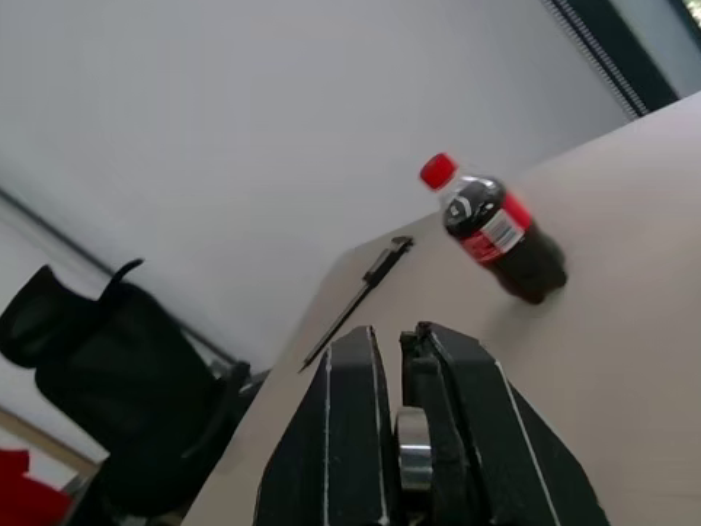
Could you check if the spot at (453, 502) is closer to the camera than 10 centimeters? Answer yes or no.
yes

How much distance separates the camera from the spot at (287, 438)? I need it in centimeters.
The camera is 7.0 centimeters from the spot at (287, 438).

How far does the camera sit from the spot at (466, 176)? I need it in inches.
Roughly 18.4 inches.

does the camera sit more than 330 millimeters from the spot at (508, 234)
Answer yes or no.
yes

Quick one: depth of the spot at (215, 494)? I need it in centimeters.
It's 72.4 centimeters away.

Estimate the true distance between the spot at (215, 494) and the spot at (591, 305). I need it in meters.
That's roughly 0.529 meters.

